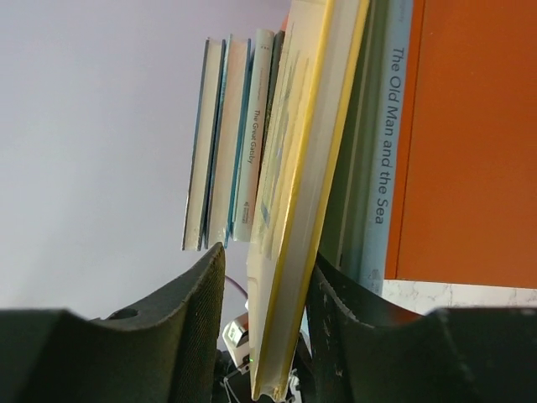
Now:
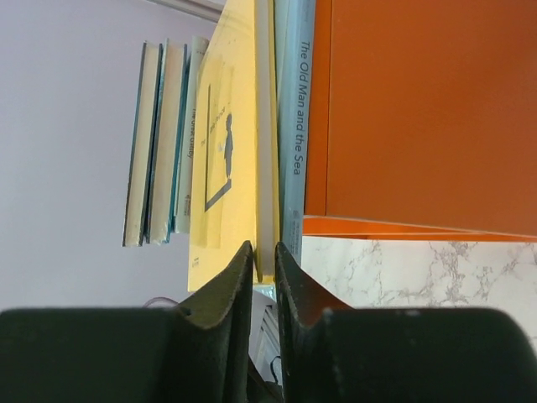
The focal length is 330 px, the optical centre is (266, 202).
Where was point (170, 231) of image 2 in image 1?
[228, 236]
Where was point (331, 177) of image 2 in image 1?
[405, 233]
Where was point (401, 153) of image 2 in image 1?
[499, 198]
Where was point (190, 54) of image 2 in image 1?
[253, 51]
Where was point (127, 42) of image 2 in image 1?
[194, 24]
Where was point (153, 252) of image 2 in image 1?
hidden
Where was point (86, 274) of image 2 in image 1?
[155, 249]
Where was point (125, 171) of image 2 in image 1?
[191, 154]
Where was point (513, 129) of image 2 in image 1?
out of view
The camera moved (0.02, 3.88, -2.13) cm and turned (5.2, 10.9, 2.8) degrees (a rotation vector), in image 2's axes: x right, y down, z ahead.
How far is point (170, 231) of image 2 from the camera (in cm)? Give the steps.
In image 1: (228, 236)
Lens distortion: small
Without the rotation = (228, 236) rotated by (-5.2, -10.9, -2.8) degrees = (164, 272)
Disparity in y = 272 - 231 = 41 px
Pixels from centre = 272 - 202 = 70 px
Depth = (focal length · move down - pixels from centre · move ahead) / disparity = (330 · 3.88 - 70 · (-2.13)) / 41 = (1280.4 - (-149.1)) / 41 = 1429.5 / 41 = 34.9 cm
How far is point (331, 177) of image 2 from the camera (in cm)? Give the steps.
In image 1: (405, 233)
Lens distortion: small
Without the rotation = (405, 233) rotated by (-5.2, -10.9, -2.8) degrees = (339, 256)
Disparity in y = 256 - 177 = 79 px
Pixels from centre = 256 - 202 = 54 px
Depth = (focal length · move down - pixels from centre · move ahead) / disparity = (330 · 3.88 - 54 · (-2.13)) / 79 = (1280.4 - (-115.02)) / 79 = 1395.42 / 79 = 17.7 cm
